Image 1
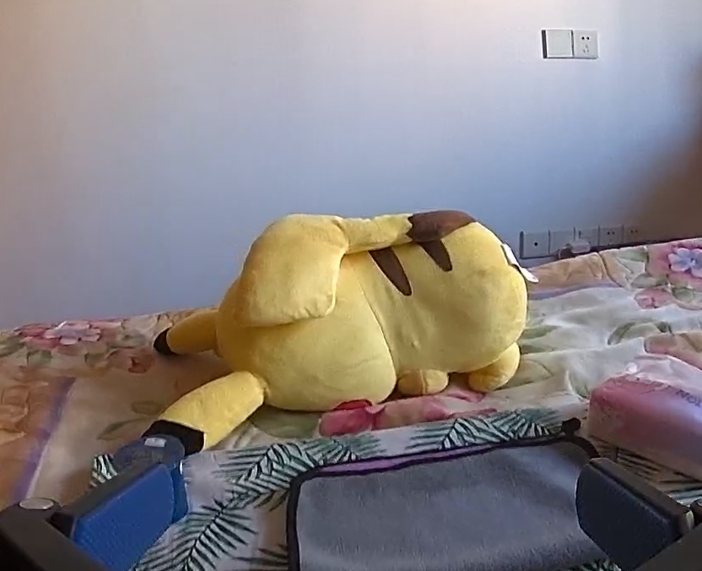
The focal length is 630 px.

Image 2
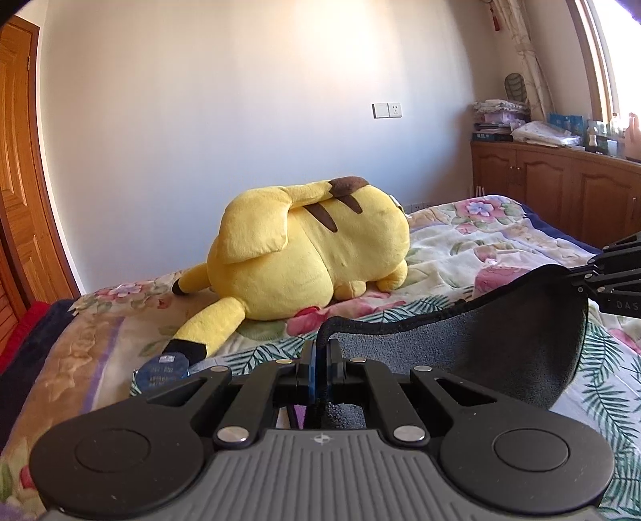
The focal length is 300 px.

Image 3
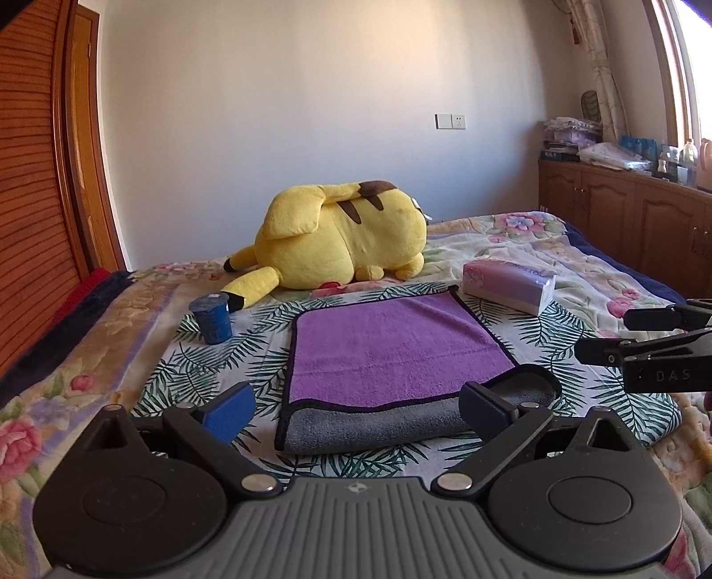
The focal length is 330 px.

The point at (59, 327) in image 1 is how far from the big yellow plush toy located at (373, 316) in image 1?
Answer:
Roughly 55.6 centimetres
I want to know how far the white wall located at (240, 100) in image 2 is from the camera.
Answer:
Roughly 118.4 centimetres
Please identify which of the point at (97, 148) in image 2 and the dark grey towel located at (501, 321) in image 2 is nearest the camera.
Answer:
The dark grey towel located at (501, 321) in image 2
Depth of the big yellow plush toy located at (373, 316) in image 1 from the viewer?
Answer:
Roughly 71.2 centimetres
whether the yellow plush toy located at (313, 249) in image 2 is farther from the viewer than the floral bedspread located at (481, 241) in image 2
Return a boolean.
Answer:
False
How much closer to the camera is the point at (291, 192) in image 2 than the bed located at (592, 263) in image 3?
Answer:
20.9 centimetres
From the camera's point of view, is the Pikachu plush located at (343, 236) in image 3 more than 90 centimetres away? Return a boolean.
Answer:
False
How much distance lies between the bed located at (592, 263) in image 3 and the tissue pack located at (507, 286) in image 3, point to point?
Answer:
Roughly 41.8 centimetres
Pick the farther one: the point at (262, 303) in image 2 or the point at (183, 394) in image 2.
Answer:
The point at (262, 303) in image 2
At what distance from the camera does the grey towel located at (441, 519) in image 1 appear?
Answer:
Roughly 48.9 centimetres
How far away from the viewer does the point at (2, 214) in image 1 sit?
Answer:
Roughly 161.2 centimetres
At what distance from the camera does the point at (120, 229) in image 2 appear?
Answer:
Roughly 124.8 centimetres
